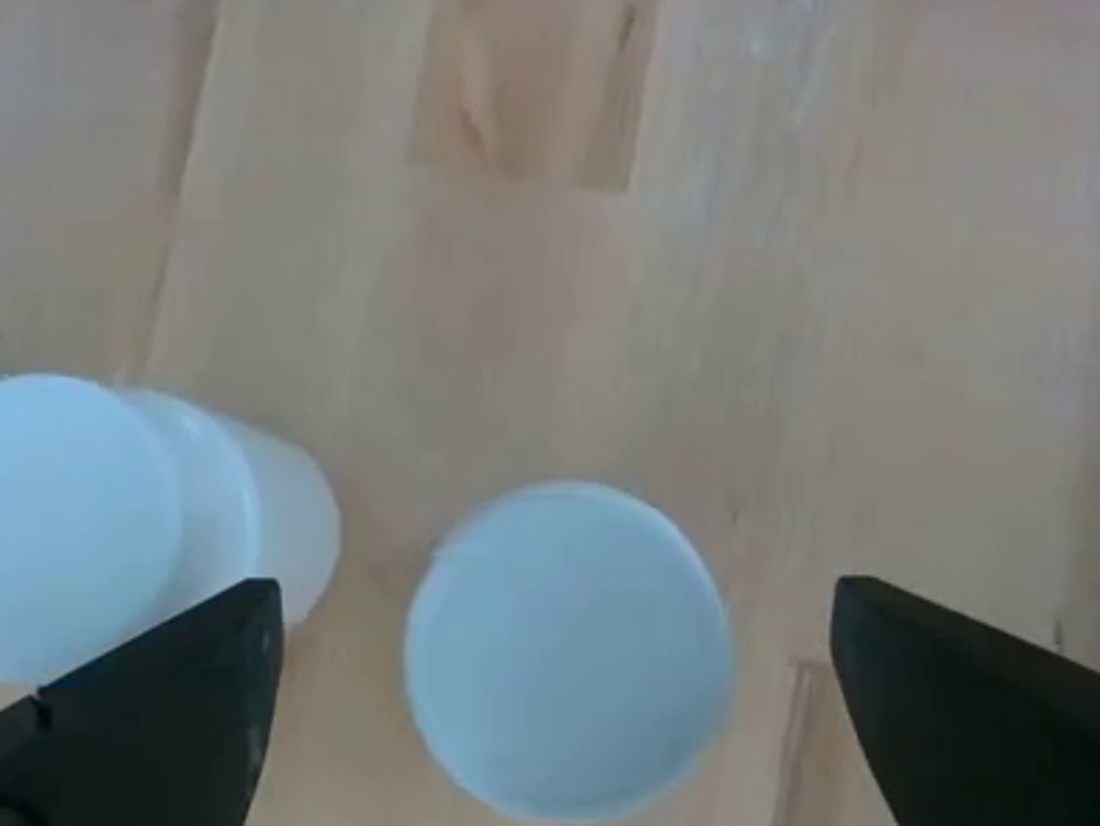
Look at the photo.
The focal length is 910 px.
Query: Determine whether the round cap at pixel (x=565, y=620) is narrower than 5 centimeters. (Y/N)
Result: Y
